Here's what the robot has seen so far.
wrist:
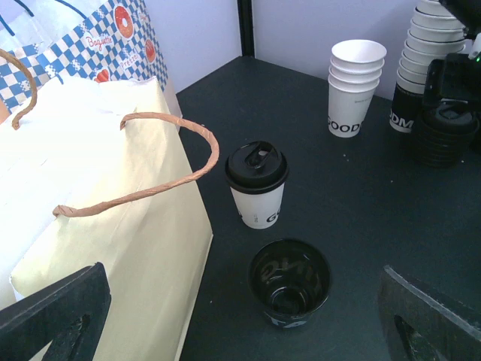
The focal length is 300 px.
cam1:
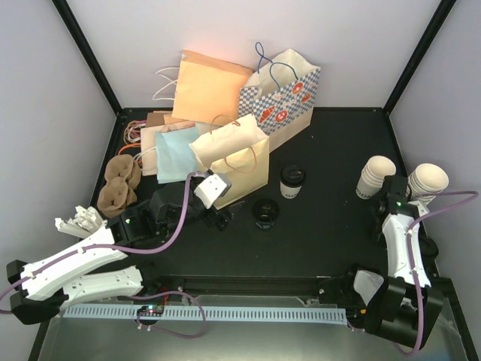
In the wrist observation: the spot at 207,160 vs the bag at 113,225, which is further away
spot at 207,160
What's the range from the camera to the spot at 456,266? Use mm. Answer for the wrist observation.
389
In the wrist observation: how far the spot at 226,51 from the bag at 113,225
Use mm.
772
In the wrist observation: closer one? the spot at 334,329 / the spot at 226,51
spot at 334,329
